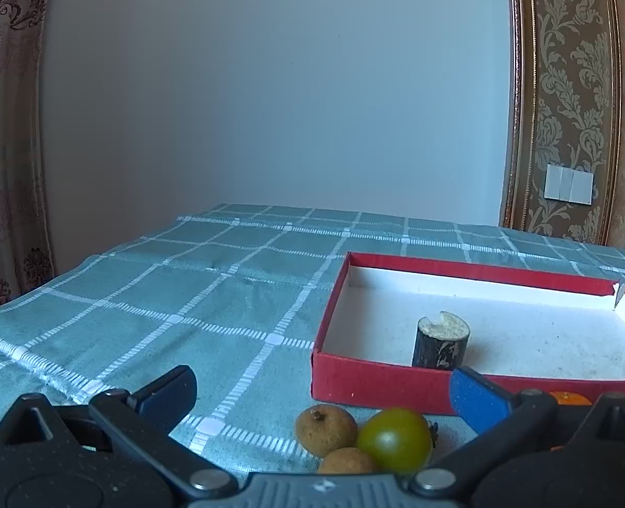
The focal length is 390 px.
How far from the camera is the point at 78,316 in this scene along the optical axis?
0.294 metres

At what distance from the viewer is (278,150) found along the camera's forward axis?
88.6 centimetres

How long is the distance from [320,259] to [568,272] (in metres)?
0.353

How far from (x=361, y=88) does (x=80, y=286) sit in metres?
0.735

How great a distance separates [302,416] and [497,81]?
36.71 inches

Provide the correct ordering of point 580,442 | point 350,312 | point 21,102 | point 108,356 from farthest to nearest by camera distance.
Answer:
1. point 21,102
2. point 350,312
3. point 108,356
4. point 580,442

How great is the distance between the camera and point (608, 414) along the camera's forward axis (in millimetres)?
69

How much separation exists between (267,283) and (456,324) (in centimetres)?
20.6

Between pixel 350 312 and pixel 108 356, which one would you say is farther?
pixel 350 312

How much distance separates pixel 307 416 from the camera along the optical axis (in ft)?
0.561

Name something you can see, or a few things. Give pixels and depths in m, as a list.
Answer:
- red box [387, 387]: 0.196 m
- dark cane stub [441, 344]: 0.217 m
- green tomato [395, 439]: 0.152 m

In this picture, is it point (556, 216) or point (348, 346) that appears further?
point (556, 216)

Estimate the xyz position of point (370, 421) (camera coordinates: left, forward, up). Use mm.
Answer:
(-27, 166, -77)

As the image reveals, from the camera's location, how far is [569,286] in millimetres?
335

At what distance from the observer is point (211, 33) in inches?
31.60

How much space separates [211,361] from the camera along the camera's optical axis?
0.823 ft

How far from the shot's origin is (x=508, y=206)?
2.778 ft

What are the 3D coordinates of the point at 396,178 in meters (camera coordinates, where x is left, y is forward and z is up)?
(-0.200, 0.897, 0.181)
